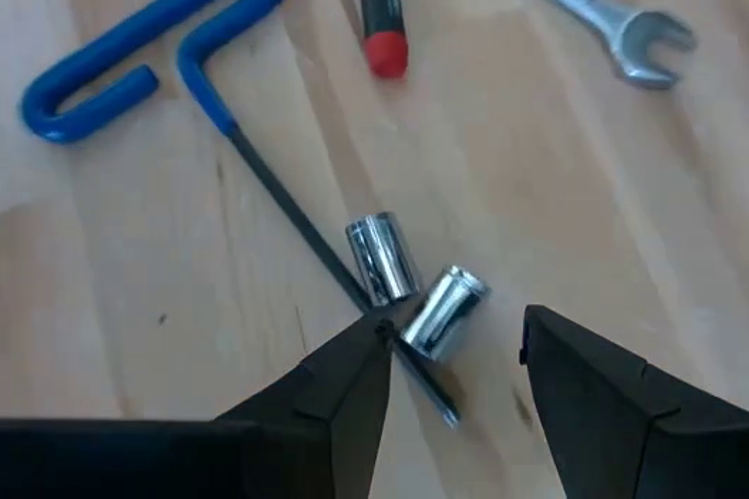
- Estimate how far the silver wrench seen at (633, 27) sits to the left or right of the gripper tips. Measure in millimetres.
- Right: 65 millimetres.
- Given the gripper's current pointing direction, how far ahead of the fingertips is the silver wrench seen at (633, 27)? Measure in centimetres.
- Around 8.4 centimetres.
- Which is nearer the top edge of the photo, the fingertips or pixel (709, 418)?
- The fingertips.
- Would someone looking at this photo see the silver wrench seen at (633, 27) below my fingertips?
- No.
